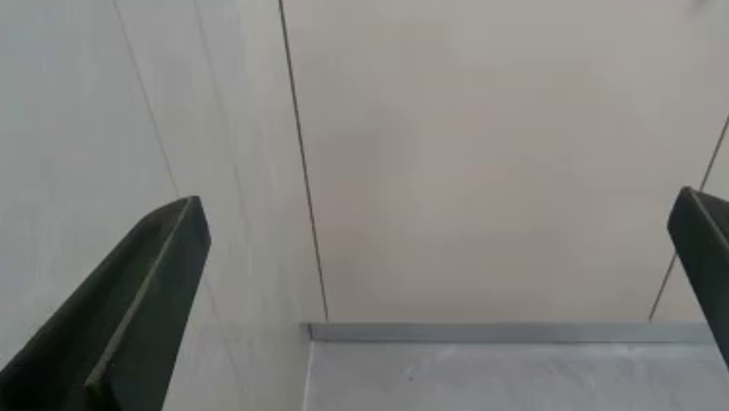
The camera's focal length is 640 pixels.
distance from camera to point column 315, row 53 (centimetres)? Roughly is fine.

It's 55 cm away.

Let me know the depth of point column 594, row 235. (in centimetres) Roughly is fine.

Roughly 68 cm.

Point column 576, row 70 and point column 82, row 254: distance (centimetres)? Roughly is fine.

About 44 cm, straight-line.

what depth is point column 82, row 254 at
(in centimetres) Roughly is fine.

Looks like 26 cm.

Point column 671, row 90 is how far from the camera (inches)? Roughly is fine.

Roughly 22 in.

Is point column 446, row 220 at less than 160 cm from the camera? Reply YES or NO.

YES

